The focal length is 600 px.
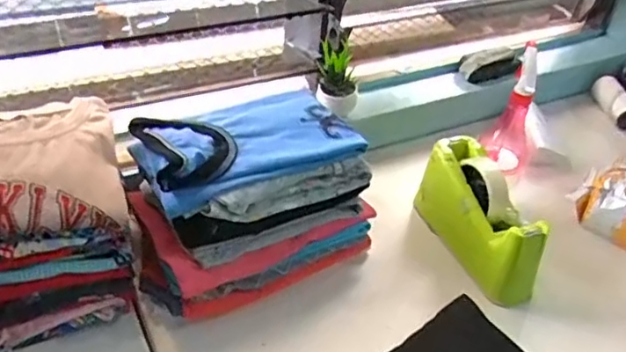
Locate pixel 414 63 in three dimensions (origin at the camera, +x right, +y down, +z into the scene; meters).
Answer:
(0.172, -0.190, 1.012)

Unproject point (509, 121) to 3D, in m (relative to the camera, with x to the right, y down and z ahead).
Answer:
(0.300, -0.084, 0.912)

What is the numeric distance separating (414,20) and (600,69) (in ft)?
1.16

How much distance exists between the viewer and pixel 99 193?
58.8cm

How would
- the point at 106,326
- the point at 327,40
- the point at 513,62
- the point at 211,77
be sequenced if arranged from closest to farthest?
the point at 106,326, the point at 327,40, the point at 211,77, the point at 513,62

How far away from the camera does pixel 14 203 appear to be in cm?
54.0

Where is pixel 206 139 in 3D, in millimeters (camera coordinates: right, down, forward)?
(-119, -41, 666)

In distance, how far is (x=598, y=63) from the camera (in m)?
1.09

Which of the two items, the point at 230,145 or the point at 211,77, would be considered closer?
the point at 230,145

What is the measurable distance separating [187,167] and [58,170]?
0.12m

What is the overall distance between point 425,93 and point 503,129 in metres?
0.15

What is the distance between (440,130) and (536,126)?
0.18 meters

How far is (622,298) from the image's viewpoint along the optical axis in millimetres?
737

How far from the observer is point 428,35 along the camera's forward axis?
3.722 ft

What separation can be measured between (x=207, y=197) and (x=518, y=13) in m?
0.82

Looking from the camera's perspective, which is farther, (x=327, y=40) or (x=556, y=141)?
(x=556, y=141)

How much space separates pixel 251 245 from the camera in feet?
2.15

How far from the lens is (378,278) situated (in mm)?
748

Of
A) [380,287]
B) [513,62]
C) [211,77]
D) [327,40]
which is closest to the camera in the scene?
[380,287]

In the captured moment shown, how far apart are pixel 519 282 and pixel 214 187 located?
375 mm

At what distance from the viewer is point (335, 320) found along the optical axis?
0.70m

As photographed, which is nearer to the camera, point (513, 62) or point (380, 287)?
point (380, 287)

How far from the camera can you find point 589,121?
3.471 ft
